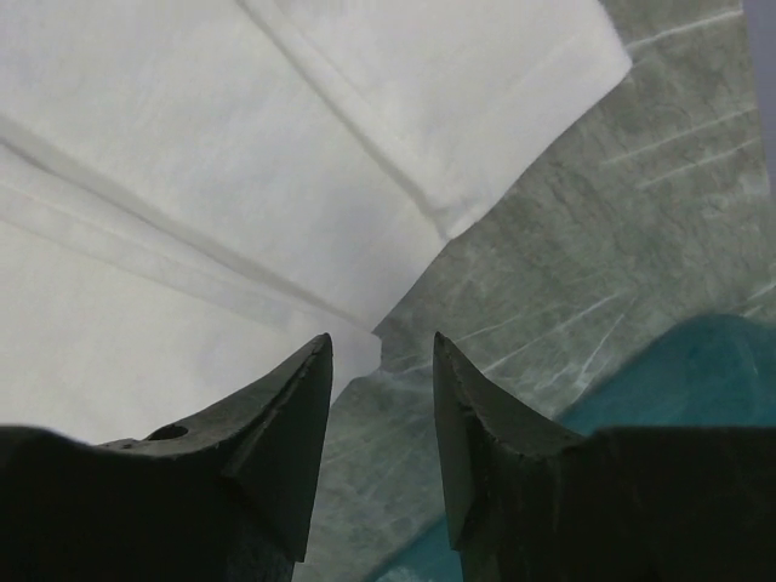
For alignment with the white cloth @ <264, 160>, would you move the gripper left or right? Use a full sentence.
With respect to the fingers, the white cloth @ <264, 160> is located on the left.
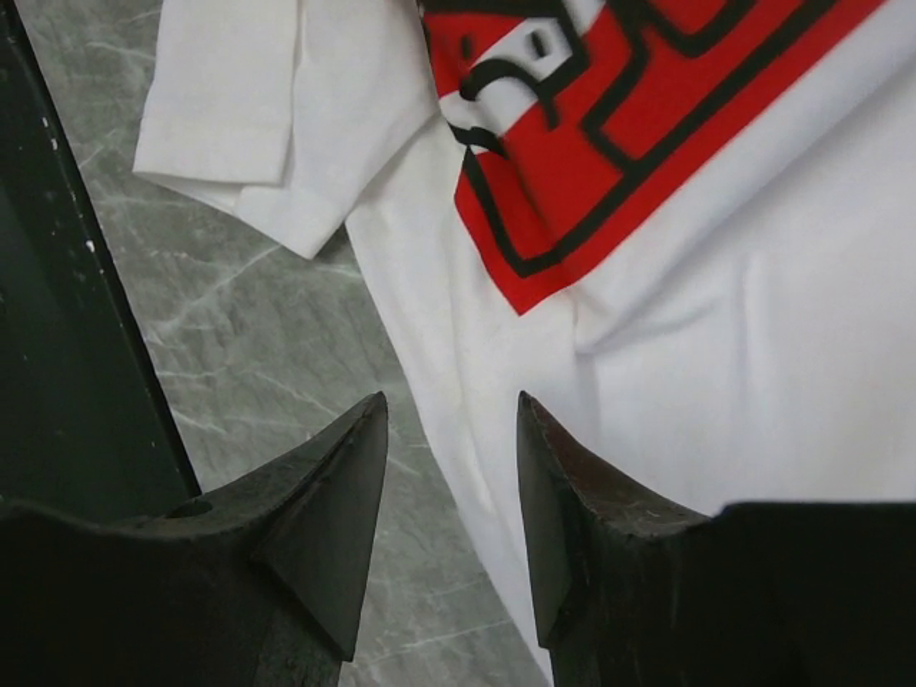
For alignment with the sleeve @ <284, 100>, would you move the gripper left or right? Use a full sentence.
With respect to the fingers, the sleeve @ <284, 100> is located on the left.
